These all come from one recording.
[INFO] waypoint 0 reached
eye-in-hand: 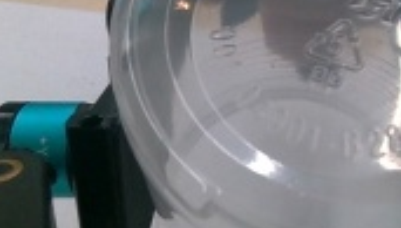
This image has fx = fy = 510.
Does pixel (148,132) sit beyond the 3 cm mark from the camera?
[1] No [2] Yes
2
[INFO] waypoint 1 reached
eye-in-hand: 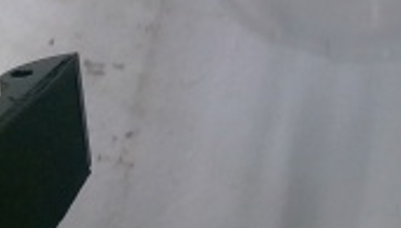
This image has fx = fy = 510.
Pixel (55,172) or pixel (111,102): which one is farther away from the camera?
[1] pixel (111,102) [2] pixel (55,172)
1
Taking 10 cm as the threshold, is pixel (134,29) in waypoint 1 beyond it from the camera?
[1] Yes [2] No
1
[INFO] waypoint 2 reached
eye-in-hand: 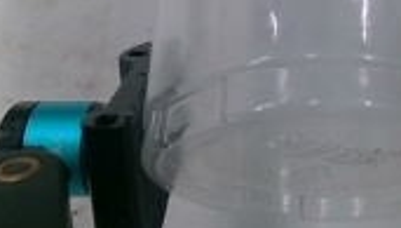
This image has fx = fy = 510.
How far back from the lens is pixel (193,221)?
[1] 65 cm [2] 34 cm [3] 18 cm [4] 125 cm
3
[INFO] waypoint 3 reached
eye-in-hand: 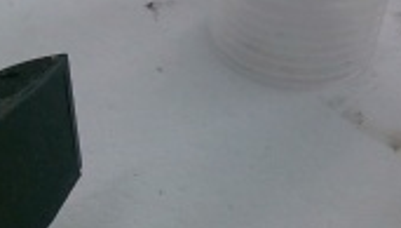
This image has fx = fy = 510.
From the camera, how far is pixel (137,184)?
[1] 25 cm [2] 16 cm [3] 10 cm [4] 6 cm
2
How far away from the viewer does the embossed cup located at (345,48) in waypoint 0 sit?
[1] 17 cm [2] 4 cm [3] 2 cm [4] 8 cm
4
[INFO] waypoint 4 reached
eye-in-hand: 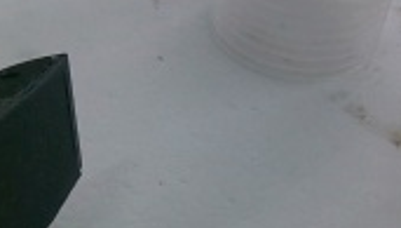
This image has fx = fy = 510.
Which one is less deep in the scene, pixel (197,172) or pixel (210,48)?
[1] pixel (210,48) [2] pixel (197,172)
2
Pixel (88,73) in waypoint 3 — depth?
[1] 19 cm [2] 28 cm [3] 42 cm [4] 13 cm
1
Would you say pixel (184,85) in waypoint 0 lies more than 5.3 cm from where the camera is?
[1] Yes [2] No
1
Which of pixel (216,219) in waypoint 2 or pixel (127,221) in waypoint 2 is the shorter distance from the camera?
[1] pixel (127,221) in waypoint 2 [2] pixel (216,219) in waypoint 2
1
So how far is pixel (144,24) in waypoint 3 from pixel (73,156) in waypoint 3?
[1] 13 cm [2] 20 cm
1
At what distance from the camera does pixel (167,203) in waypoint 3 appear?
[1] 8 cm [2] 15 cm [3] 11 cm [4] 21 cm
2
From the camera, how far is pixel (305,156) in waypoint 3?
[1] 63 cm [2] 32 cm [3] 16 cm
3
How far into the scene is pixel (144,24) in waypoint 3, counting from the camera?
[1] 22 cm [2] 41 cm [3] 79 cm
1
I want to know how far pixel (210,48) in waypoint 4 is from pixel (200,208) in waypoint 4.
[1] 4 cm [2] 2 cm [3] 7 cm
3
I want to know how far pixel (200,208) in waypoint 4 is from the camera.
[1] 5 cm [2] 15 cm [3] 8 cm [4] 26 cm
2
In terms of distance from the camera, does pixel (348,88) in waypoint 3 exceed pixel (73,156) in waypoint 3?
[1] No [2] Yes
2
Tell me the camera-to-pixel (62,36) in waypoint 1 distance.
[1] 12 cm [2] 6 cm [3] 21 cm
3
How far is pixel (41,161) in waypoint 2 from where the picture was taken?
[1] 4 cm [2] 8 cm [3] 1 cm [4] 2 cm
2
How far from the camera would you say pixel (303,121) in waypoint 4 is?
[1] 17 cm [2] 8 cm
1
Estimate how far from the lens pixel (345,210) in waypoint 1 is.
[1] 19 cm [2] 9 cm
1
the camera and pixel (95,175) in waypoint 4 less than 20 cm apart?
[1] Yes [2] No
1
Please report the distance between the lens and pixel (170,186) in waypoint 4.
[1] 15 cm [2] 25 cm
1
